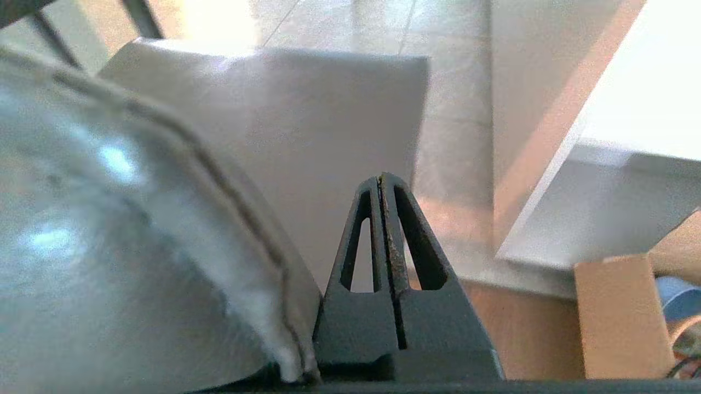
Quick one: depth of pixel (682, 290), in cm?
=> 56.6 centimeters.
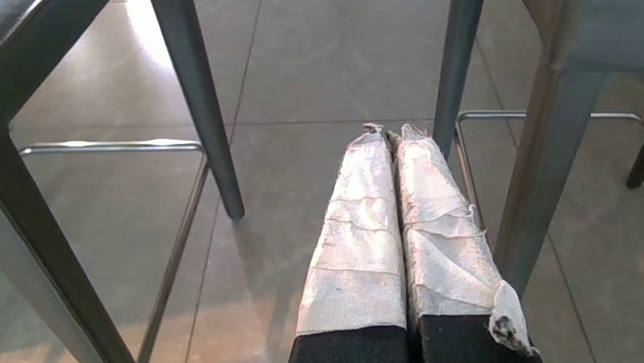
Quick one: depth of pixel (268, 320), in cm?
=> 82.2 centimeters.
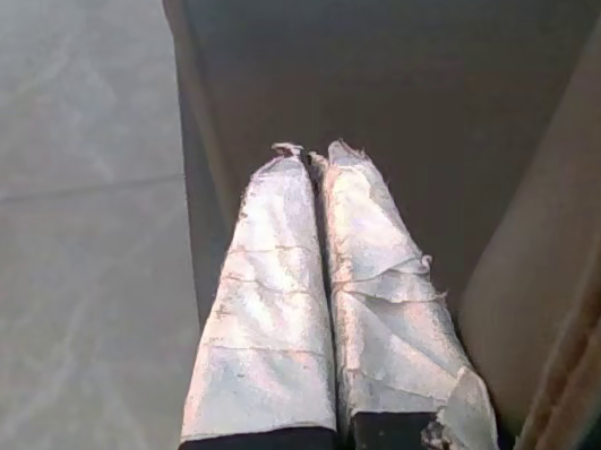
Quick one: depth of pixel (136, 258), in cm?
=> 90.2 centimeters.
